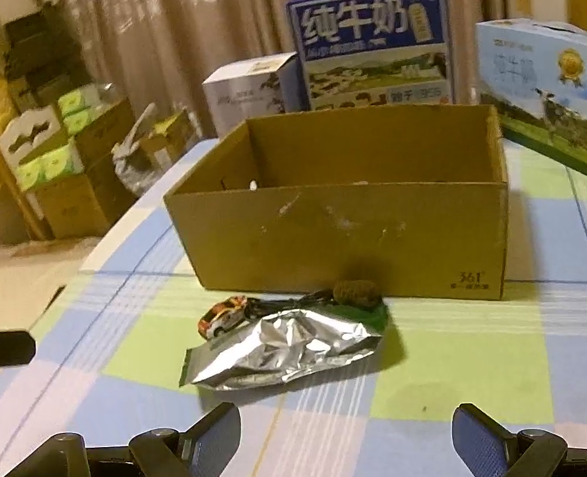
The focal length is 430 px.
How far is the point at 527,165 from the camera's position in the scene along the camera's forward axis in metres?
0.60

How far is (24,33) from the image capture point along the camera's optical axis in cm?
159.8

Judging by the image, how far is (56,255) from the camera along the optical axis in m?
1.35

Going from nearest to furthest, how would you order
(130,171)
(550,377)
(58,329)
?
1. (550,377)
2. (58,329)
3. (130,171)

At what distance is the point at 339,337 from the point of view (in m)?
0.35

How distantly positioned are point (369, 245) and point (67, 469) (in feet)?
1.16

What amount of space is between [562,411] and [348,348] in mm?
182

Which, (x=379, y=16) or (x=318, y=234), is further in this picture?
(x=379, y=16)

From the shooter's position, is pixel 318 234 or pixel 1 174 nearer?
pixel 318 234

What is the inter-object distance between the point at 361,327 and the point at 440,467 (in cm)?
13.2

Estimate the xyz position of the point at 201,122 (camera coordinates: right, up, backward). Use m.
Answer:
(-0.418, 0.530, -1.914)

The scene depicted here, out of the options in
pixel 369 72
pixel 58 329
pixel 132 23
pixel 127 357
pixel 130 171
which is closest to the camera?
pixel 127 357

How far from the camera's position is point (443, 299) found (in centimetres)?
41.0

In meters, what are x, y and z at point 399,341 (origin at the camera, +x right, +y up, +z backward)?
(0.095, -0.092, -0.378)

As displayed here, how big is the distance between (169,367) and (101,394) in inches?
3.25

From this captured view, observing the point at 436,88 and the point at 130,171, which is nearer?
the point at 436,88

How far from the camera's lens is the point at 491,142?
1.489 ft

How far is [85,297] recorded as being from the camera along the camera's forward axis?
0.57 m

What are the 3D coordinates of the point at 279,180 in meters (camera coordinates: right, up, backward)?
(-0.022, 0.086, -0.645)

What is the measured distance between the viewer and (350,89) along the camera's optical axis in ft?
2.02

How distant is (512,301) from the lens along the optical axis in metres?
0.38

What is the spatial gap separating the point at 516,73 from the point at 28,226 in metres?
1.65

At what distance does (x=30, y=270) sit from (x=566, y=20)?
164.9 cm
